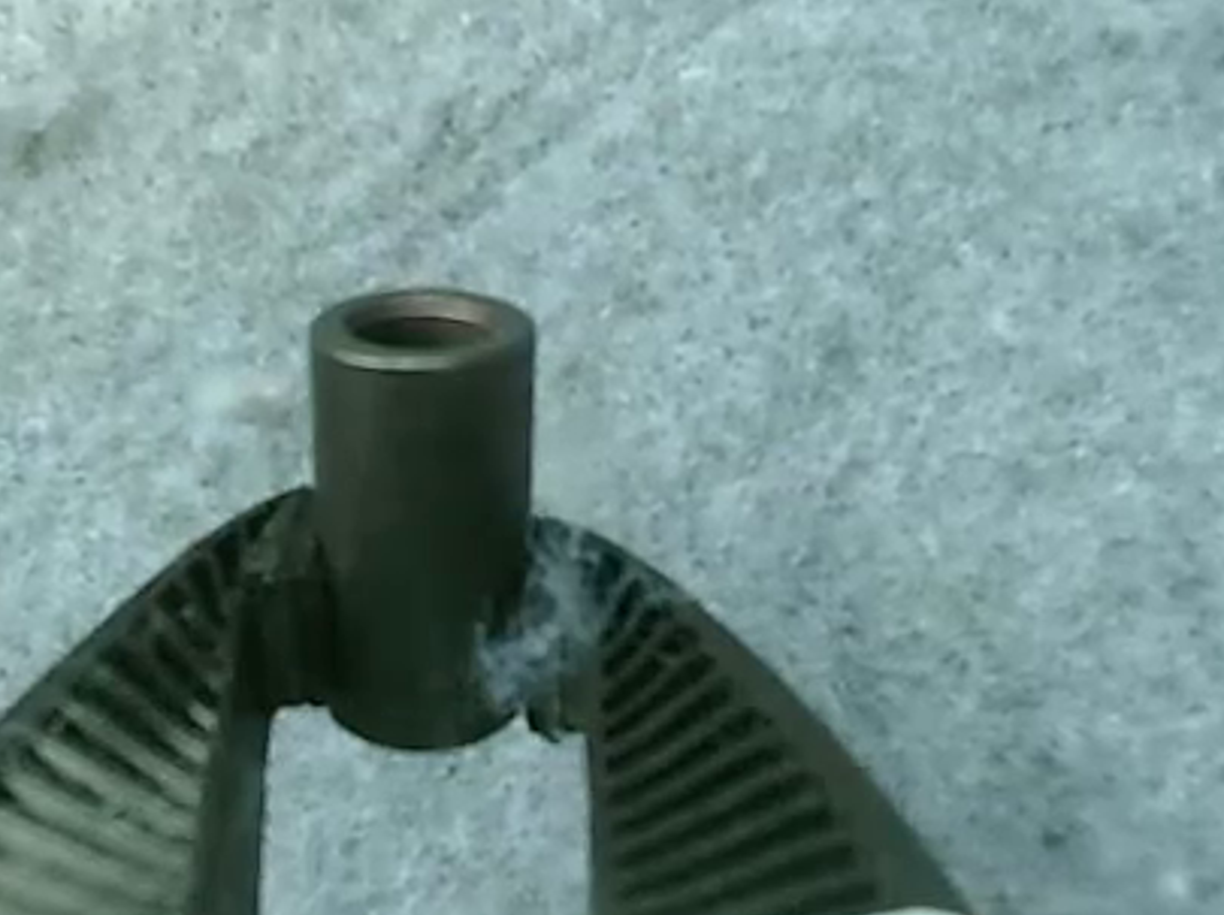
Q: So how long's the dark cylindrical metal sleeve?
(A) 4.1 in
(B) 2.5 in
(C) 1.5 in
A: C
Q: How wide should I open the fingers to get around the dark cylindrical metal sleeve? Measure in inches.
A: 0.7 in
